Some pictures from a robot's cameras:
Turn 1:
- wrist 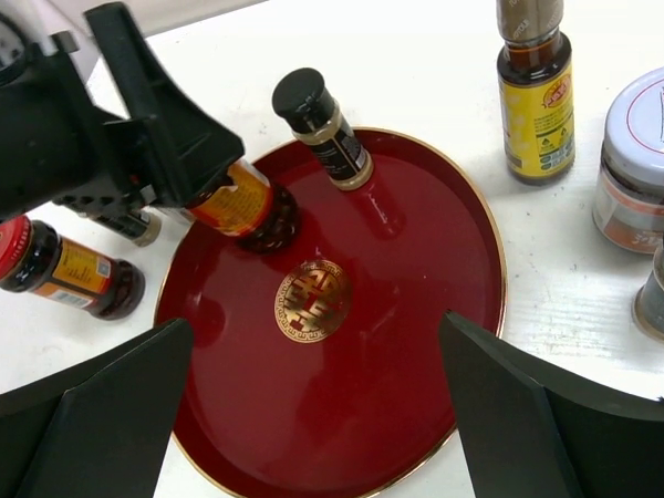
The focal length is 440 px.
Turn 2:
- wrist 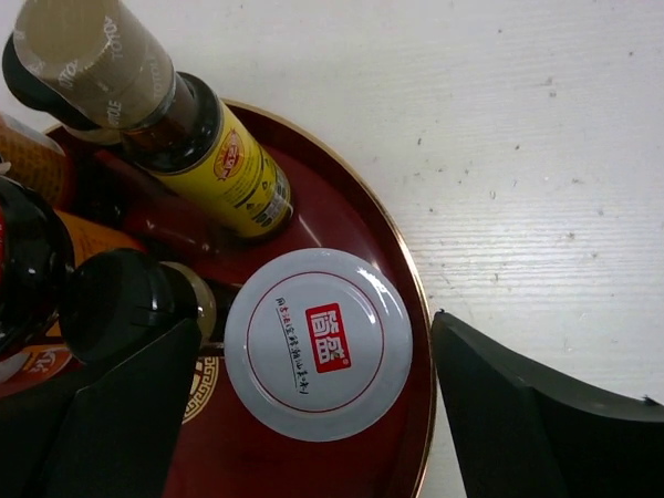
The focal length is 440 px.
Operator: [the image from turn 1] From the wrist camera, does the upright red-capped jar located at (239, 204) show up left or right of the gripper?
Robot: Left for the upright red-capped jar located at (239, 204).
